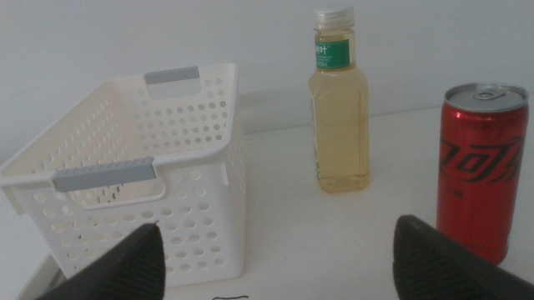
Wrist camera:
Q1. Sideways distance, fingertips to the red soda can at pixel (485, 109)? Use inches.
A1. right by 6 inches

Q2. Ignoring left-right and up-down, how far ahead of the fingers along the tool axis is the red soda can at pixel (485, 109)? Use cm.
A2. 14 centimeters

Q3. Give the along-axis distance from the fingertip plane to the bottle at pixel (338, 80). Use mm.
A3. 276 millimeters

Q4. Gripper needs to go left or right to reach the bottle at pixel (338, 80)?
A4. right

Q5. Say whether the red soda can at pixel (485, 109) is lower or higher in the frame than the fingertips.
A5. higher

